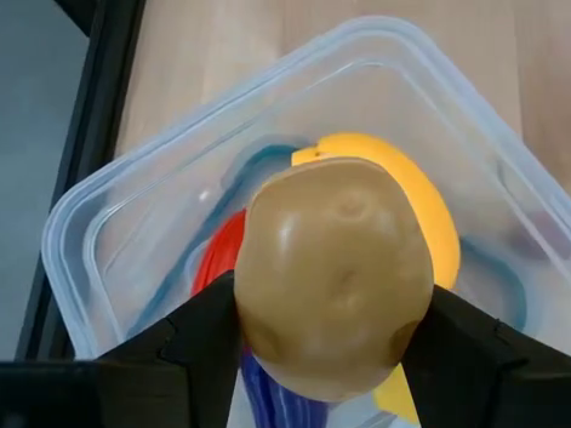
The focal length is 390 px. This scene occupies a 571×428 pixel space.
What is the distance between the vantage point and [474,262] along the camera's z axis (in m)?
0.20

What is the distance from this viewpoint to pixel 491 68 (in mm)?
226

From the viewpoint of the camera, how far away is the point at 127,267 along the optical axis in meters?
0.22

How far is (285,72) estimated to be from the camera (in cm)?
15.0

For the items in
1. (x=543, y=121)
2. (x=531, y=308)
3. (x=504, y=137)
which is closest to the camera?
(x=504, y=137)

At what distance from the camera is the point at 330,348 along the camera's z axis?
0.08 metres

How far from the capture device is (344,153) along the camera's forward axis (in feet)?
0.58

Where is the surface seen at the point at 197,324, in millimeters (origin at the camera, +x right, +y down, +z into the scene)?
(-16, 20, 72)

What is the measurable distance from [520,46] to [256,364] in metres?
0.23

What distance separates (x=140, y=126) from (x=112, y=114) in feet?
0.06

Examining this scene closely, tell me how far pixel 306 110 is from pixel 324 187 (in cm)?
16.5

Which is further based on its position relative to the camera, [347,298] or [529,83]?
[529,83]

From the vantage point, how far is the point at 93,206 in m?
0.16

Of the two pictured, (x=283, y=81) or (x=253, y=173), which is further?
(x=253, y=173)

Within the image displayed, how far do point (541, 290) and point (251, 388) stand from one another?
5.83 inches

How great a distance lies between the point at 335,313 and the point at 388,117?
0.573ft

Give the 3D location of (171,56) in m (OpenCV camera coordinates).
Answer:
(-0.074, -0.102, 0.255)

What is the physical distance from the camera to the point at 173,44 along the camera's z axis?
258mm

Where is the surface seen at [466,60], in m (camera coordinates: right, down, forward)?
(0.106, -0.090, 0.229)

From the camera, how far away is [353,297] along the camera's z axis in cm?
7.7

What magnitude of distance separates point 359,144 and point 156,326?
0.13m

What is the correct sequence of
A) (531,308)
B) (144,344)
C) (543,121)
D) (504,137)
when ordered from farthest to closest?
1. (543,121)
2. (531,308)
3. (504,137)
4. (144,344)
